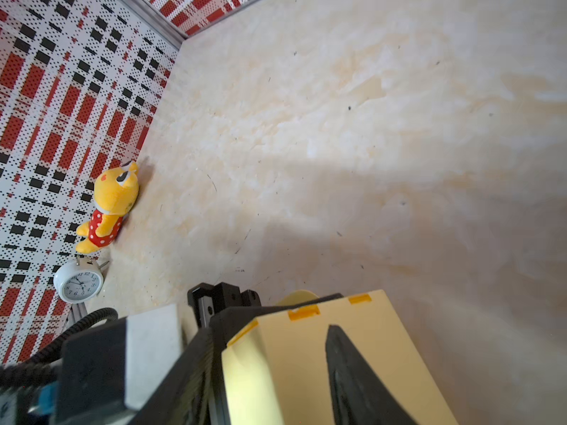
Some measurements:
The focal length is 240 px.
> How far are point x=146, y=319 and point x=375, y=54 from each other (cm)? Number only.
29.6
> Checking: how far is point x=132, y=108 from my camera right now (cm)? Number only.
64.5
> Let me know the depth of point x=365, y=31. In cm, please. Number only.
27.2
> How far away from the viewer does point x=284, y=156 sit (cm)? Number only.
29.4
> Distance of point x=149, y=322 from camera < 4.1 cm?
No.
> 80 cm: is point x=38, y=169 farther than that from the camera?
No.
